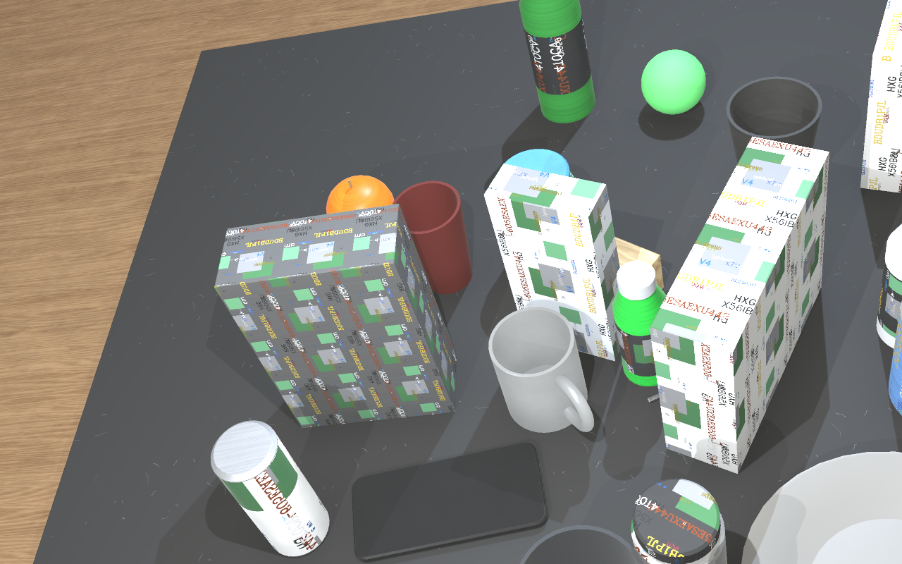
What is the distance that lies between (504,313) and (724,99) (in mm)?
345

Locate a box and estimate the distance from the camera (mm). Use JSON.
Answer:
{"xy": [559, 249], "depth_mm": 831}

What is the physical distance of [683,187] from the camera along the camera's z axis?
1.034 meters

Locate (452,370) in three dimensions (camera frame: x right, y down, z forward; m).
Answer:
(0.001, 0.079, 0.935)

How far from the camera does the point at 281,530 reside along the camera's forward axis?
32.68 inches

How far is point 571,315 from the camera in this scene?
897 millimetres

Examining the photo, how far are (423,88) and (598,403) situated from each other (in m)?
0.493

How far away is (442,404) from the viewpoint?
3.004 ft

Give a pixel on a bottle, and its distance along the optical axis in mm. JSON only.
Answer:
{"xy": [637, 319], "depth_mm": 831}

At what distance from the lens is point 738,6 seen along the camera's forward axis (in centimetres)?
119.2

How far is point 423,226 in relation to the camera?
3.305 feet

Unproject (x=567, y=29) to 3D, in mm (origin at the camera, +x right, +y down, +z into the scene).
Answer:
(116, -251, 1045)

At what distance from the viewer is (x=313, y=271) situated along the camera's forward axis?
78.6 centimetres

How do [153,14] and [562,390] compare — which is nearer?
[562,390]

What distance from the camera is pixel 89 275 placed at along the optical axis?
2352 mm

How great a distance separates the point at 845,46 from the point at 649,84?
224 mm

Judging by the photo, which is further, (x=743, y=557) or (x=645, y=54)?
(x=645, y=54)

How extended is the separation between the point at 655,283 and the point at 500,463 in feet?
0.649
